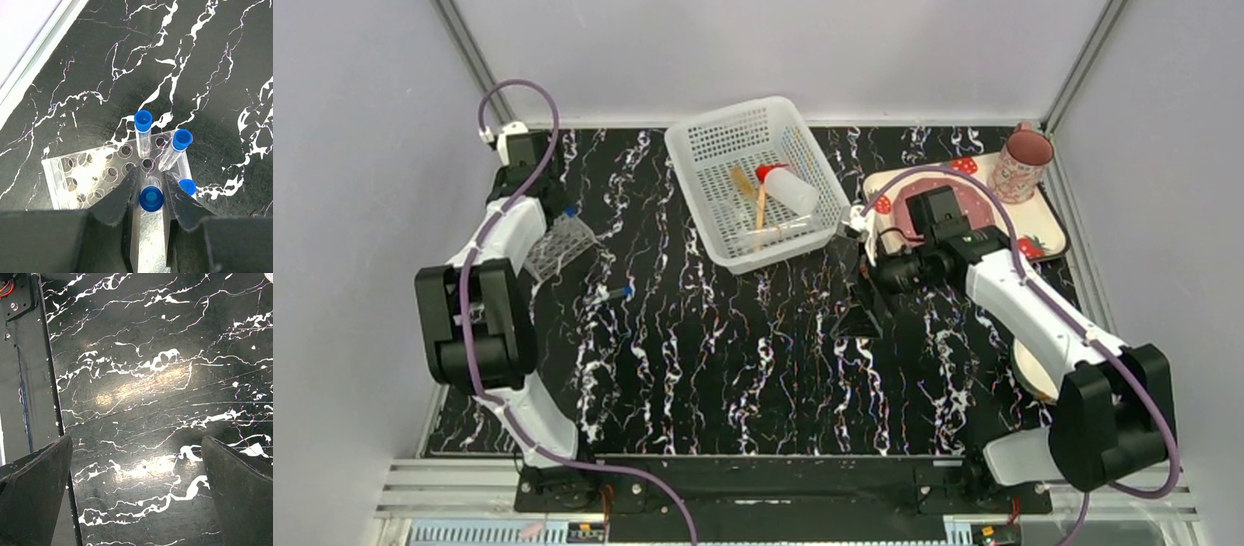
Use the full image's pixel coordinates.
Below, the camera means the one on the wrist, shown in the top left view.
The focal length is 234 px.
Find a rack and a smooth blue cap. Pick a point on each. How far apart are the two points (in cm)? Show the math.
Rack: at (78, 180), depth ≈ 24.8 cm
Smooth blue cap: at (143, 120), depth ≈ 17.3 cm
Offset across the image ≈ 9.2 cm
Depth offset = 24.8 - 17.3 = 7.5 cm
Total distance = √(offset across the image² + depth offset²) = √(9.2² + 7.5²) = 11.9 cm
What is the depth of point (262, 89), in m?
0.264
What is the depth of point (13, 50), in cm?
23.2
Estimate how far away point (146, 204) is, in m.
0.125
